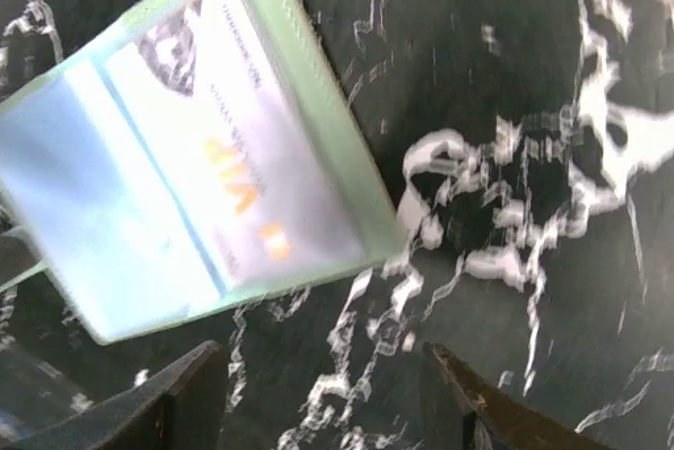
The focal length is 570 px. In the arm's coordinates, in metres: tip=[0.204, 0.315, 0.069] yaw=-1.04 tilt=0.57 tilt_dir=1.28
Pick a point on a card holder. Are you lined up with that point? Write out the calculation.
Card holder: pixel (172, 162)
Going straight down, the gripper lands at: (386, 273)
Offset right in the image ≈ -0.074 m
Offset up in the image ≈ 0.033 m
Image right, in the arm's axes = (cos(yaw), sin(yaw)) = (cos(-1.04), sin(-1.04)) = (0.506, -0.862)
Image up, in the arm's axes = (-sin(yaw), cos(yaw)) = (0.862, 0.506)
Move = offset right * image right + offset up * image up = -0.074 * (0.506, -0.862) + 0.033 * (0.862, 0.506) = (-0.009, 0.080) m
Target = tip + move = (0.204, 0.315) + (-0.009, 0.080) = (0.195, 0.395) m
Distance to move = sqrt((-0.009)^2 + 0.080^2) = 0.081 m
Lined up (within 0.02 m)? 0.081 >= 0.02, so no
